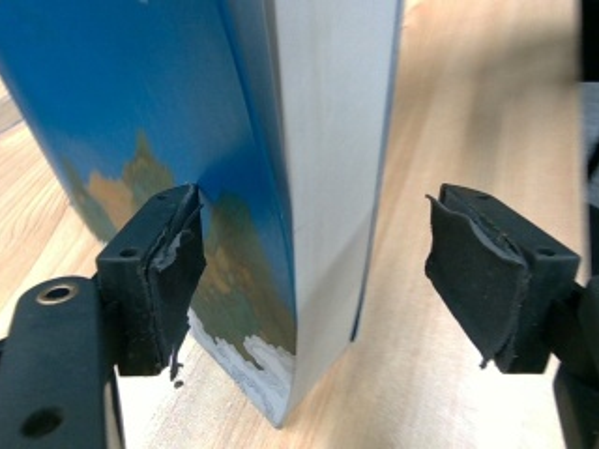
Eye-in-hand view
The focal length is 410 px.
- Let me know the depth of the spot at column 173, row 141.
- 99 mm or so.
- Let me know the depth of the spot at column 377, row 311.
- 167 mm or so.
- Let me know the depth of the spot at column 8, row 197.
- 239 mm or so.
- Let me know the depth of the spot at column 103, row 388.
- 51 mm or so.
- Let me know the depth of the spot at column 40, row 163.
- 258 mm or so.
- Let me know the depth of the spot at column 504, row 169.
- 213 mm or so.
